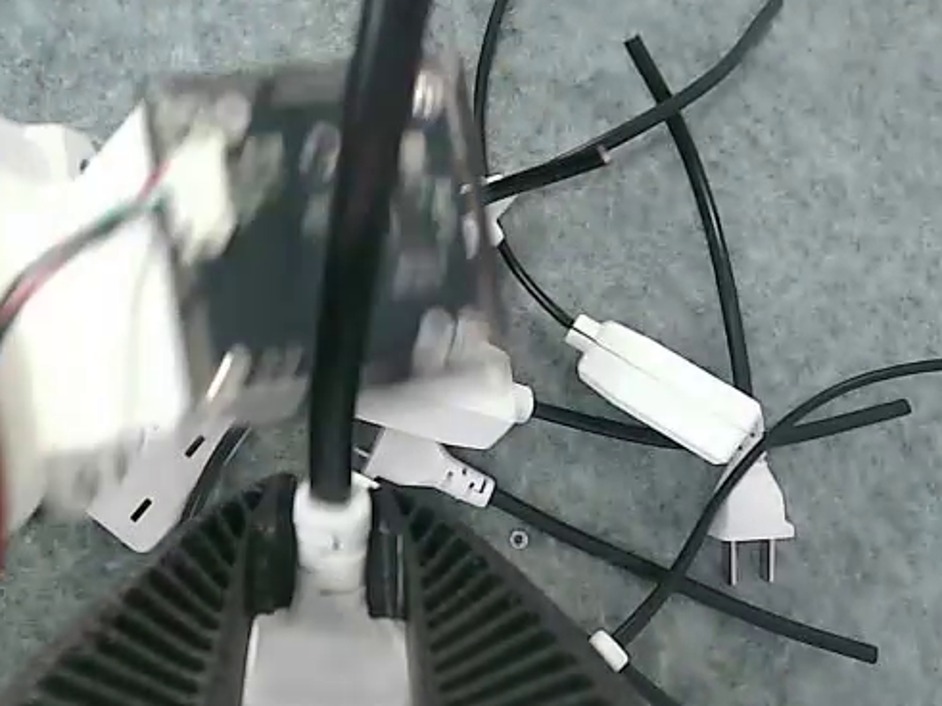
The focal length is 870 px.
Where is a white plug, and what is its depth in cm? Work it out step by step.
Position in the image: (751, 515)
Edges: (718, 538), (786, 511)
Apparent span = sqrt((786 - 718)^2 + (538 - 511)^2) = 73 px
True span ≈ 2.2 cm
Distance from the camera = focal length * true span / apparent span = 870 * 2.2 / 73 = 26.2 cm
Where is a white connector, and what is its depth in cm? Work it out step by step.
Position in the image: (628, 367)
Edges: (568, 333), (748, 440)
Apparent span = sqrt((748 - 568)^2 + (440 - 333)^2) = 209 px
True span ≈ 5.9 cm
Distance from the camera = focal length * true span / apparent span = 870 * 5.9 / 209 = 24.6 cm
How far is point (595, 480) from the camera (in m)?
0.278
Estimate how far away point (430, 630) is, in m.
0.099
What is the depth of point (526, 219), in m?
0.289
